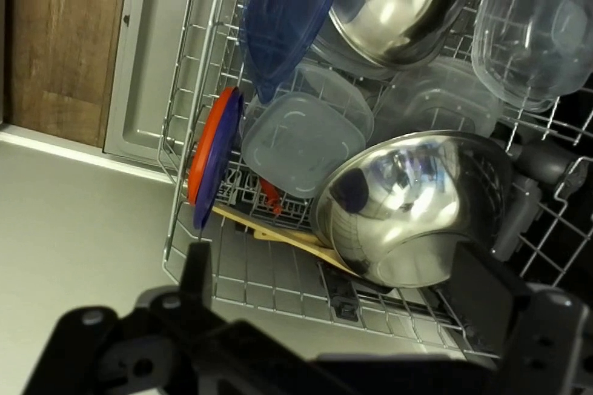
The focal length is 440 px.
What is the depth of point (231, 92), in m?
0.539
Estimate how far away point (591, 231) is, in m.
0.574
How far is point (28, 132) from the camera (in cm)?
118.3
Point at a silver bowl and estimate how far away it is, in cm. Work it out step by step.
Position in the image: (413, 206)
Endpoints: (342, 259), (498, 147)
Size in pixels = √((498 − 342)² + (259 − 147)²) = 192 px
Physical size ≈ 25.9 cm
Depth = focal length × physical size ÷ size in pixels = 440 × 25.9 ÷ 192 = 59.4 cm
